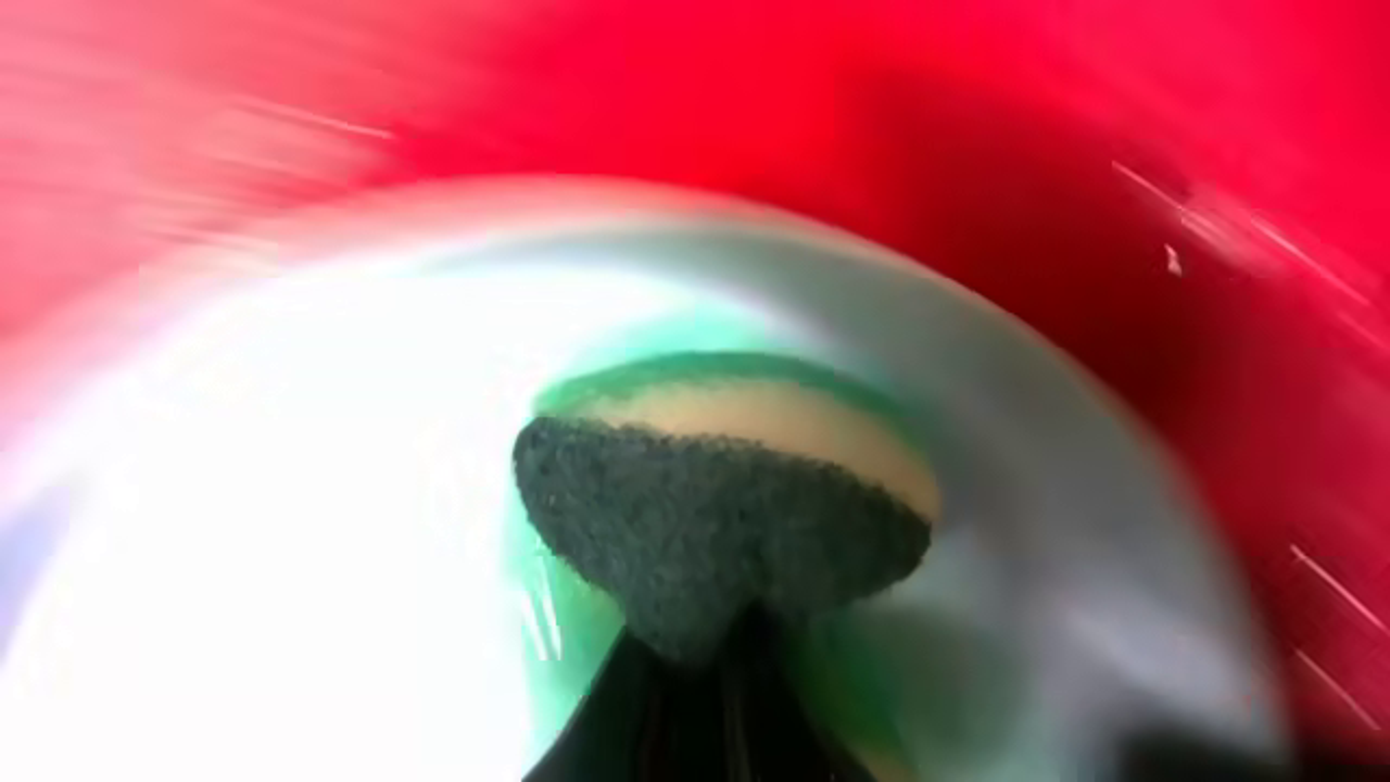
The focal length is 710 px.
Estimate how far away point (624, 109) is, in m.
0.09
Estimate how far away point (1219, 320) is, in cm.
10.8
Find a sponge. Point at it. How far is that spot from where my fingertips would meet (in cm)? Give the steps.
Where the fingertips would meet: pixel (690, 641), depth ≈ 9.5 cm
Sponge: pixel (726, 481), depth ≈ 8.9 cm
Ahead = object depth − fingertip depth = 8.9 − 9.5 = -0.6 cm
Right of the fingertips ≈ 0.5 cm
Down from the fingertips ≈ -2.3 cm
Distance = √(ahead² + right² + down²) = √((-0.6)² + 0.5² + (-2.3)²) = 2.4 cm
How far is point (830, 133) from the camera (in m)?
0.09
